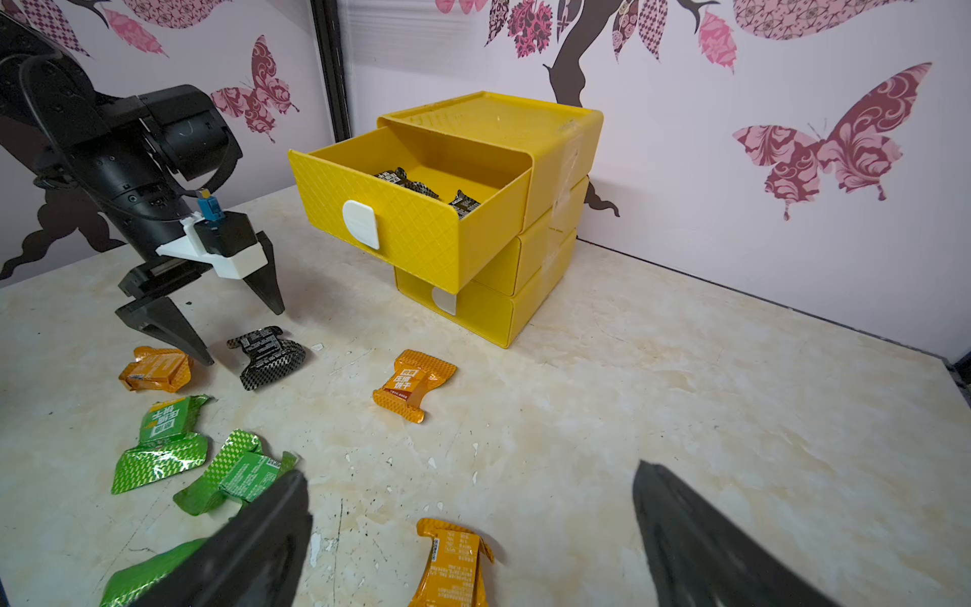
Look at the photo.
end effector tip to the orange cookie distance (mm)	427
